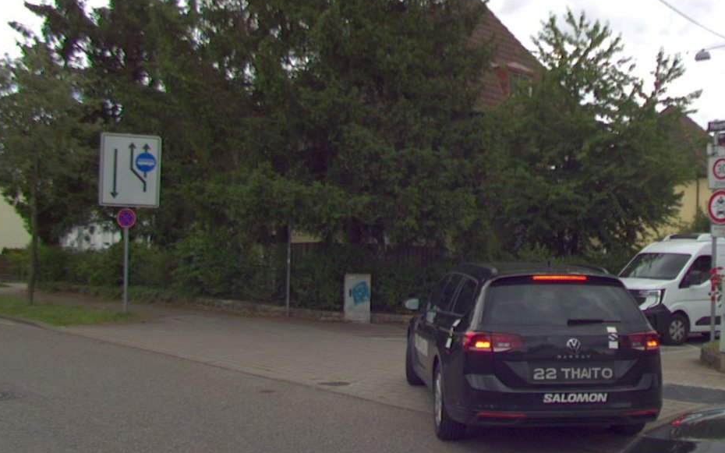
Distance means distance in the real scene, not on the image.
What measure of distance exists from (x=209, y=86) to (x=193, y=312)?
209 inches

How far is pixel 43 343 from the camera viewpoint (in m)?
13.4

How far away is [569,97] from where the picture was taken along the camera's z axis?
24948 mm

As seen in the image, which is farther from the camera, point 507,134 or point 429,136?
point 507,134

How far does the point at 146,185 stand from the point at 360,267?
206 inches

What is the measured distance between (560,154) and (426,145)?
8.98 m

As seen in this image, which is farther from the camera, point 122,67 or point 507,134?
point 122,67

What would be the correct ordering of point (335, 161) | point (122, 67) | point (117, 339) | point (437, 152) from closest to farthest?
1. point (117, 339)
2. point (437, 152)
3. point (335, 161)
4. point (122, 67)

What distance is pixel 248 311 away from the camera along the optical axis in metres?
19.5

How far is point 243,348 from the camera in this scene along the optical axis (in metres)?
13.0

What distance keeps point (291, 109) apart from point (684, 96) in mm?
12485

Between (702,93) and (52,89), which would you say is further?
(702,93)

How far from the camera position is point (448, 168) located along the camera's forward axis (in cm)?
1783

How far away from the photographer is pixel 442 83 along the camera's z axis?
1904 cm

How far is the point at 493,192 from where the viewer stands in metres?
18.8

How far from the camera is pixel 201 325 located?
16.6m

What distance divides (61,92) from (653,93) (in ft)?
57.9

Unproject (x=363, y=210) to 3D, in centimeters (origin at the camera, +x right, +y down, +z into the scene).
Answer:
(5, -35, 1706)

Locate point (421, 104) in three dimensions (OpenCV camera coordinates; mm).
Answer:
(1404, -2786, 18189)

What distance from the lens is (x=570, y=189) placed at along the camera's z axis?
22821 mm

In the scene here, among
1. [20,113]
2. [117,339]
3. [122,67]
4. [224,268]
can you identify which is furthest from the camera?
[122,67]

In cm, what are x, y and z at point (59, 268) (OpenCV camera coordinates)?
(-1100, 152, 3034)

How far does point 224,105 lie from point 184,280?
4.91 m
